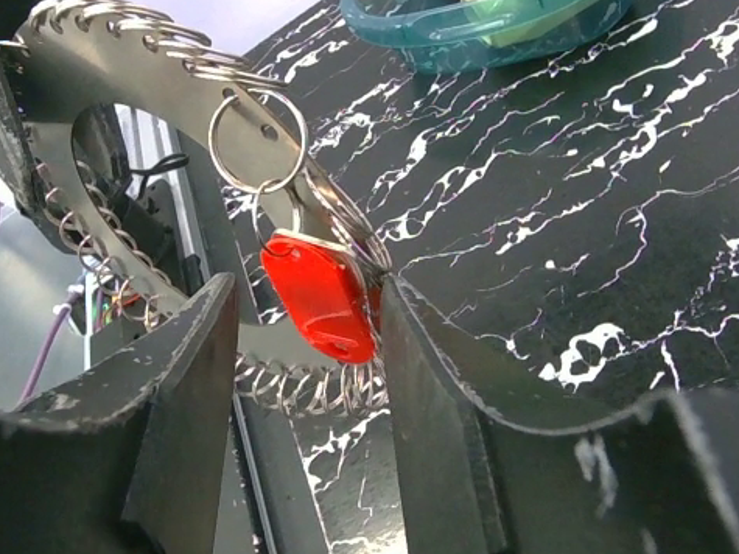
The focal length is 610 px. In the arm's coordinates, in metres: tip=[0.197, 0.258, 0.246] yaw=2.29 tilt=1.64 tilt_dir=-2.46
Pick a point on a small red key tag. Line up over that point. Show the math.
Small red key tag: pixel (313, 277)
Going straight down, the gripper lands at: (306, 286)
Gap right in the picture: about 0.006 m
Gap up in the picture: about -0.004 m
Picture right, in the arm's axes = (cos(yaw), sin(yaw)) = (cos(2.29), sin(2.29)) = (-0.659, 0.752)
Picture up, in the arm's axes = (-sin(yaw), cos(yaw)) = (-0.752, -0.659)
Move = gap right * picture right + gap up * picture up = 0.006 * (-0.659, 0.752) + (-0.004) * (-0.752, -0.659) = (-0.001, 0.007) m
Goal = tip + move = (0.197, 0.258) + (-0.001, 0.007) = (0.196, 0.265) m
Distance to move = sqrt((-0.001)^2 + 0.007^2) = 0.007 m
Lined up before moving (within 0.02 m)? 0.007 < 0.02, so yes
